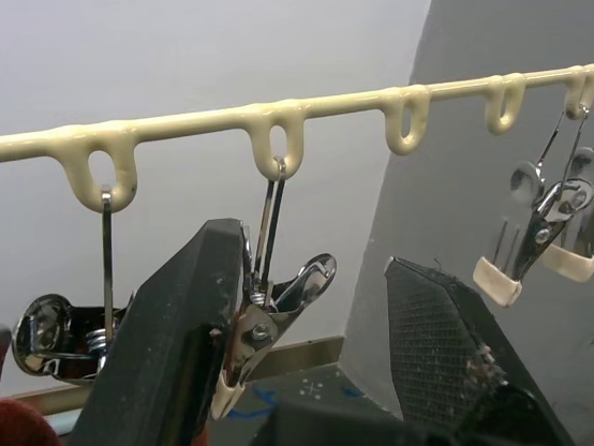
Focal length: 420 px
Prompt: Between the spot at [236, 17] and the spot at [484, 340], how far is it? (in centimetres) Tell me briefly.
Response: Roughly 68.3 cm.

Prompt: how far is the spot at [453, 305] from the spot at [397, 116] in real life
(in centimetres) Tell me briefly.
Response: Straight line: 8.2 cm.

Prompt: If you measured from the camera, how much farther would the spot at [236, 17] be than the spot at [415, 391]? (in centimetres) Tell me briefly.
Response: The spot at [236, 17] is 57.1 cm farther back.

